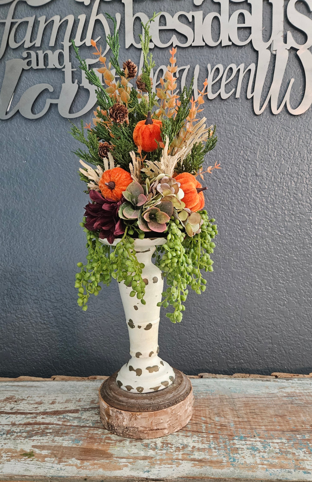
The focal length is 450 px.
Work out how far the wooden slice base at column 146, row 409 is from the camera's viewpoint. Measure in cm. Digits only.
72.8
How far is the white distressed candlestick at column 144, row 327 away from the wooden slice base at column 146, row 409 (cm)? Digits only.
13.2
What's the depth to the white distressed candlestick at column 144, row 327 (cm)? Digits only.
77.1
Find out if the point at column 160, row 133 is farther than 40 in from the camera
Nope
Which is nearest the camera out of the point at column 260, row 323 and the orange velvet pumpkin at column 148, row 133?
orange velvet pumpkin at column 148, row 133
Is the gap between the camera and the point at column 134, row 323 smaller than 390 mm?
Nope
